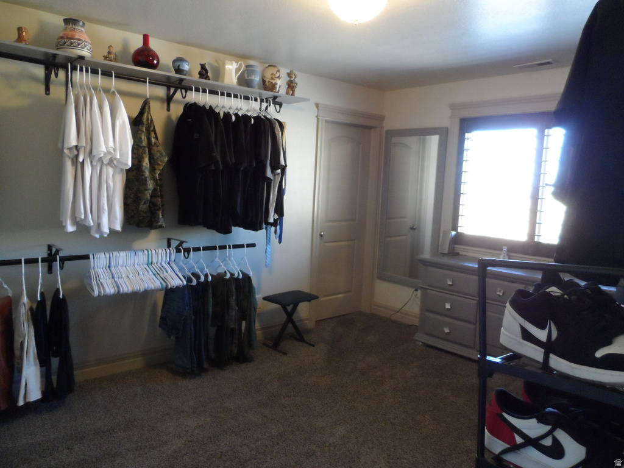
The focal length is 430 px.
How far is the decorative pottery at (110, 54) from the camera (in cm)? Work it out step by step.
Opposite edges: (110, 44), (110, 61)
Physical span ≈ 10.5 cm
Apparent span = 61 − 44 = 17 px
Depth = focal length × physical span / apparent span = 430 × 10.5 / 17 = 265.6 cm
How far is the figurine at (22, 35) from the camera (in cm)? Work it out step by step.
Opposite edges: (22, 26), (22, 43)
Physical span ≈ 10.1 cm
Apparent span = 43 − 26 = 17 px
Depth = focal length × physical span / apparent span = 430 × 10.1 / 17 = 255.5 cm
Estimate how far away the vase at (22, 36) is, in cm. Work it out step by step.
Opposite edges: (22, 26), (22, 43)
Physical span ≈ 10.1 cm
Apparent span = 43 − 26 = 17 px
Depth = focal length × physical span / apparent span = 430 × 10.1 / 17 = 255.5 cm
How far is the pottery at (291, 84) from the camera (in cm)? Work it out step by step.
Opposite edges: (292, 70), (291, 95)
Physical span ≈ 22.0 cm
Apparent span = √((292 − 291)² + (95 − 70)²) = 25 px
Depth = focal length × physical span / apparent span = 430 × 22.0 / 25 = 378.4 cm
